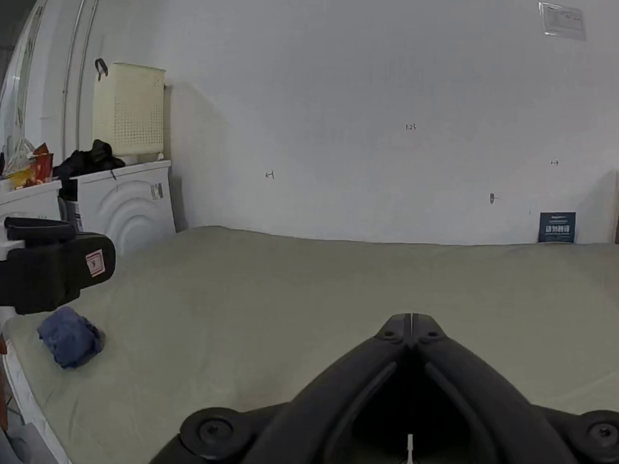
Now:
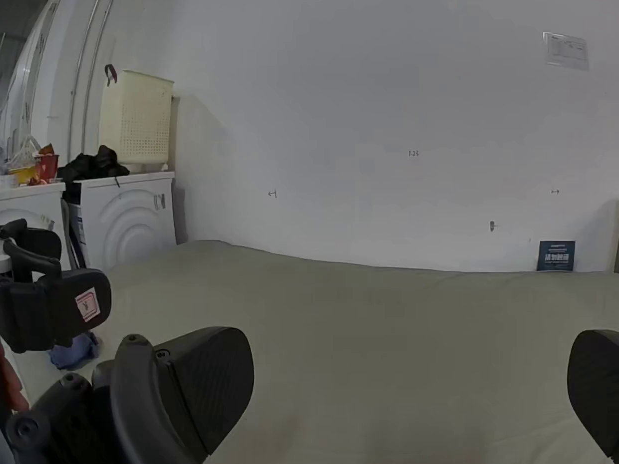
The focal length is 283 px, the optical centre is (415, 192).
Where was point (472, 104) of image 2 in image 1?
[468, 76]
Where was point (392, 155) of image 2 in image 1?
[389, 130]
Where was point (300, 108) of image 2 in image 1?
[294, 87]
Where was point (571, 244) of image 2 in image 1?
[571, 216]
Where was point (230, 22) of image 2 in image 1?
[220, 6]
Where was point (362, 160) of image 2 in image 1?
[358, 137]
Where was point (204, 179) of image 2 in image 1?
[201, 166]
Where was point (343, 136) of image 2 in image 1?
[338, 114]
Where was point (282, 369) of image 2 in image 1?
[286, 349]
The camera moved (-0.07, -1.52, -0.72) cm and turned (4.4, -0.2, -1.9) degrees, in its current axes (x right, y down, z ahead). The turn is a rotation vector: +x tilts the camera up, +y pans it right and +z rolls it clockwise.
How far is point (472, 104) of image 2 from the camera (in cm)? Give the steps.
Same point in image 1: (468, 76)
Lens distortion: too large to triangulate
Depth by eye ≈ 109.4 cm
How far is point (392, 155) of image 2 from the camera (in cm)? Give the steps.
Same point in image 1: (389, 130)
Lens distortion: small
Corrected for the turn = (389, 130) rotated by (-4.4, 0.2, 1.9) degrees = (392, 152)
Parallax in y = 152 − 155 = -3 px, too small to triangulate
Depth by eye ≈ 113.1 cm
